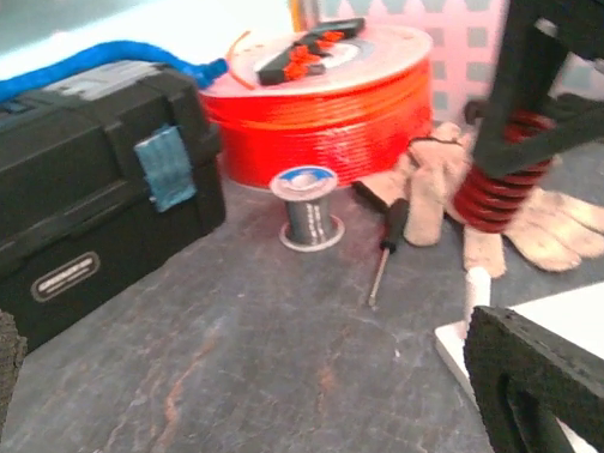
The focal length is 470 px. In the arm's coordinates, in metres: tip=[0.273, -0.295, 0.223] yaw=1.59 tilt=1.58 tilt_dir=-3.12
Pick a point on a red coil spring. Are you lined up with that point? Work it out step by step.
Red coil spring: at (488, 203)
Where the gripper would land if lowered straight down: below the image
Error right in the image ≈ 0.099 m
Error up in the image ≈ 0.116 m
Image right, in the arm's axes = (cos(yaw), sin(yaw)) = (cos(1.59), sin(1.59)) = (-0.019, 1.000)
Image up, in the arm's axes = (-sin(yaw), cos(yaw)) = (-1.000, -0.019)
Move = error right × image right + error up × image up = 0.099 × (-0.019, 1.000) + 0.116 × (-1.000, -0.019) = (-0.118, 0.097) m
New position = tip + move = (0.273, -0.295) + (-0.118, 0.097) = (0.155, -0.198) m
Distance to move = √((-0.118)² + 0.097²) = 0.153 m
Lined up (within 0.02 m)? 0.153 ≥ 0.02, so no
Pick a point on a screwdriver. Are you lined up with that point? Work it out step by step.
Screwdriver: at (397, 212)
Where the gripper would land if lowered straight down: below the image
Error right in the image ≈ 0.107 m
Error up in the image ≈ 0.339 m
Image right, in the arm's axes = (cos(yaw), sin(yaw)) = (cos(1.59), sin(1.59)) = (-0.019, 1.000)
Image up, in the arm's axes = (-sin(yaw), cos(yaw)) = (-1.000, -0.019)
Move = error right × image right + error up × image up = 0.107 × (-0.019, 1.000) + 0.339 × (-1.000, -0.019) = (-0.341, 0.101) m
New position = tip + move = (0.273, -0.295) + (-0.341, 0.101) = (-0.068, -0.194) m
Distance to move = √((-0.341)² + 0.101²) = 0.356 m
Lined up (within 0.02 m)? 0.356 ≥ 0.02, so no
